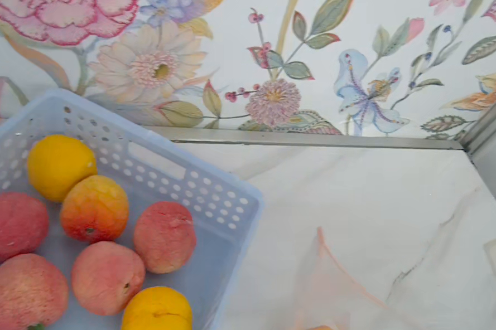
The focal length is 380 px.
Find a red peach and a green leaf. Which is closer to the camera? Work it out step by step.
Red peach: at (107, 269), depth ≈ 32.3 cm
Green leaf: at (490, 44), depth ≈ 62.2 cm
Compare the depths: 32.3 < 62.2
Closer to the camera: red peach
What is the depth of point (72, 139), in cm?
38.2
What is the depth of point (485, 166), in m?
0.79
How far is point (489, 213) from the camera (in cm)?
65.9
